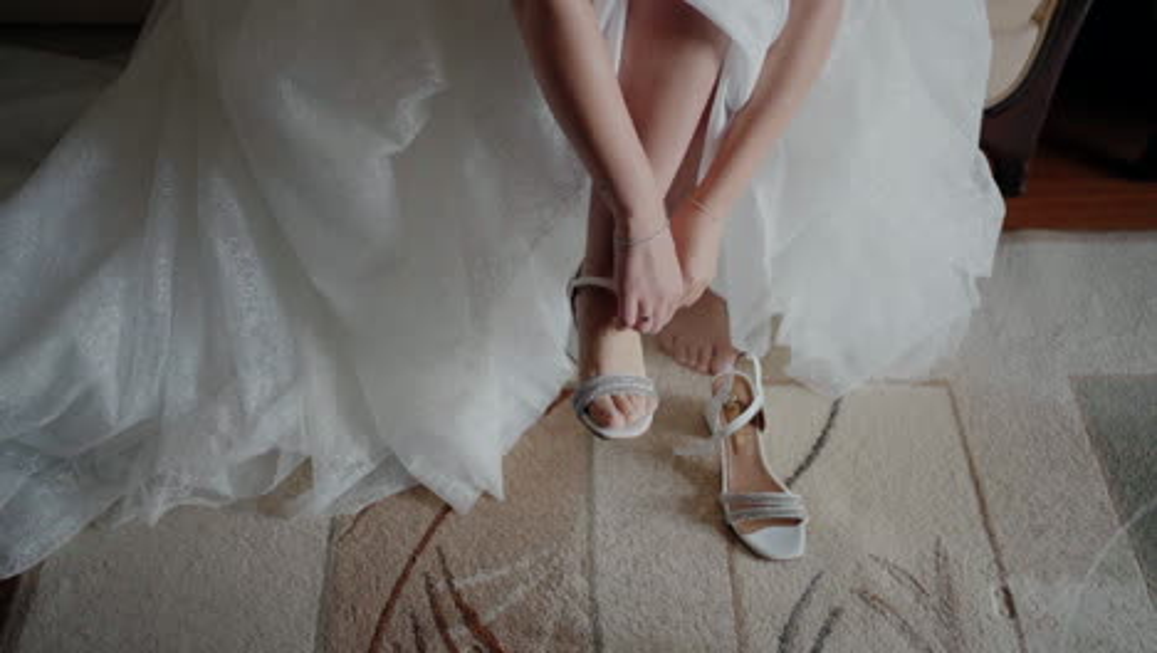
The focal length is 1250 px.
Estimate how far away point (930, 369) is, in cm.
157.6
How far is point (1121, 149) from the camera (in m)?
1.905
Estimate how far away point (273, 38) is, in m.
1.251
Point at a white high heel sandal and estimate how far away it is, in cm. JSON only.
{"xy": [750, 471], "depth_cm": 146.2}
